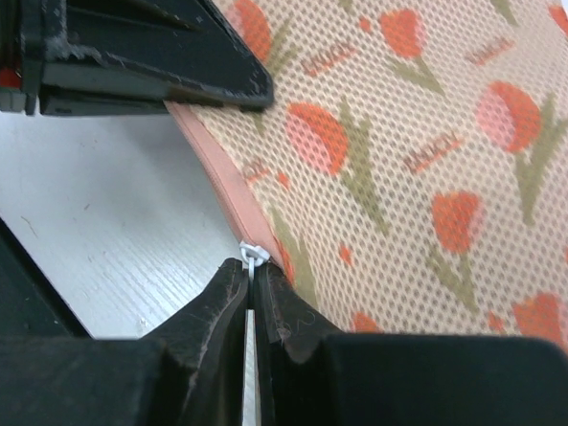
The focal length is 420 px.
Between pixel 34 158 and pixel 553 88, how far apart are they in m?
0.263

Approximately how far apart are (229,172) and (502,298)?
98mm

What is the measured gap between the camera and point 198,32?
0.466 feet

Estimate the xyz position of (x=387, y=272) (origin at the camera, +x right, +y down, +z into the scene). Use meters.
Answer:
(0.034, 0.020, 0.139)

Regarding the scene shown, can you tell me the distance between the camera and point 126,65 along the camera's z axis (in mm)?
119

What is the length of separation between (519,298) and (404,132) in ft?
0.220

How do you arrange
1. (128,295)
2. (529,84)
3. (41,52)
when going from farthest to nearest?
(128,295) → (529,84) → (41,52)

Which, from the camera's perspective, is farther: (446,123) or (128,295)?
(128,295)

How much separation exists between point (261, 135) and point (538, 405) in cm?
13.1

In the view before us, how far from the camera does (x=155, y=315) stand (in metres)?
0.209

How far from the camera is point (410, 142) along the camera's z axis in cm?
15.2

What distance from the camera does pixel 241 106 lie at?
0.154 metres

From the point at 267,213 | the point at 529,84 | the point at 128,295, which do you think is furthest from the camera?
the point at 128,295

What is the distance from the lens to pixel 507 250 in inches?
5.57

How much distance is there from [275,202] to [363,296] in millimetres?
42

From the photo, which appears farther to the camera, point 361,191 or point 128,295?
point 128,295

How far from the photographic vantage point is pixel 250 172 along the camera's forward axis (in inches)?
5.59

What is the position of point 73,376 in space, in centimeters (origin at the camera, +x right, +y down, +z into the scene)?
(-1.6, 1.3, 3.0)

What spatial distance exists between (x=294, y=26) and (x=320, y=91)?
1.14 inches

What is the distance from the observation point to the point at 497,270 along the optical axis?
0.140 metres

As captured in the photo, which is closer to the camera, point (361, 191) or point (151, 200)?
point (361, 191)

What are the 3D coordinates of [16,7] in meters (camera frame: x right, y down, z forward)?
(-0.066, -0.051, 0.098)

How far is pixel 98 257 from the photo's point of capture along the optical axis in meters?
0.220
